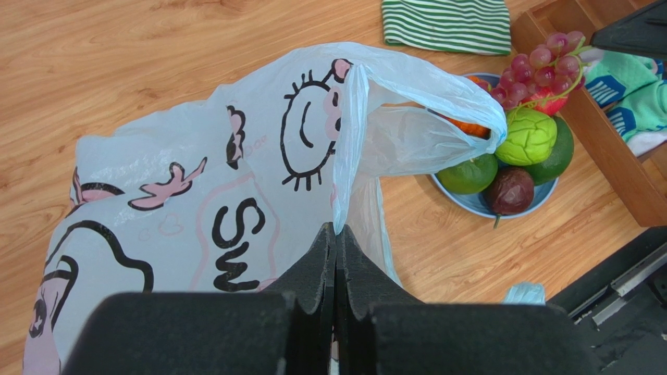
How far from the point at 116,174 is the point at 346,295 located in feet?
0.704

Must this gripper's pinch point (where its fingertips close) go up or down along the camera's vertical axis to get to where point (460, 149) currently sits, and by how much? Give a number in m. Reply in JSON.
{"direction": "up", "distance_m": 0.035}

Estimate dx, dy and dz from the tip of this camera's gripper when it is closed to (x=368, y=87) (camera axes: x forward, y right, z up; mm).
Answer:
(-35, 11, 54)

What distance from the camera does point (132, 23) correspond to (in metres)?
0.425

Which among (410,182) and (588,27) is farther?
(588,27)

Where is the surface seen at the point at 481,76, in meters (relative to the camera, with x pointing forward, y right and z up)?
(0.456, 0.194, 0.155)

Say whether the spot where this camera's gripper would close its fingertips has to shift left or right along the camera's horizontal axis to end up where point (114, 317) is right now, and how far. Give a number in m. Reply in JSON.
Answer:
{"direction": "left", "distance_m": 0.022}

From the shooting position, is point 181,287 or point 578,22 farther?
point 578,22

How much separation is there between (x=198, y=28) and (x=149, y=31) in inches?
2.33

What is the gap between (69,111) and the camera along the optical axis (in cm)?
39.1

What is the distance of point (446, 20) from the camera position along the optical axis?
48.7 centimetres

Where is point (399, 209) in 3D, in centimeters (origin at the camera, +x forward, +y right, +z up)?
(42.8, 7.8, -2.3)

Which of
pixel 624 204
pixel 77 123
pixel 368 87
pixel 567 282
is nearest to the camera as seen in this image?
pixel 368 87

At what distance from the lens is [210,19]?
0.443 meters

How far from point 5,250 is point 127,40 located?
274mm

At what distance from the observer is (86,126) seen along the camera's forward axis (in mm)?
390

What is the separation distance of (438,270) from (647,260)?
1.030 ft

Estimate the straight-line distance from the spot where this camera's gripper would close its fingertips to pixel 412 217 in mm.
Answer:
295

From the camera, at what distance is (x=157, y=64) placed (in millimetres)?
419

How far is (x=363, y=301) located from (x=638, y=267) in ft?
1.877

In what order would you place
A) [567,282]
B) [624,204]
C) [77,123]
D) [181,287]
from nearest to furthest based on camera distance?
[181,287]
[77,123]
[567,282]
[624,204]

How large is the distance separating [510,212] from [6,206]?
0.566 metres

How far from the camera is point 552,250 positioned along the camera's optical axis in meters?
0.448

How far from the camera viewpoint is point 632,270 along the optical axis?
1.519 ft

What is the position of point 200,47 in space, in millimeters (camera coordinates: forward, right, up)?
(432, -177, 185)

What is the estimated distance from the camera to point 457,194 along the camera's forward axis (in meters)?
0.419
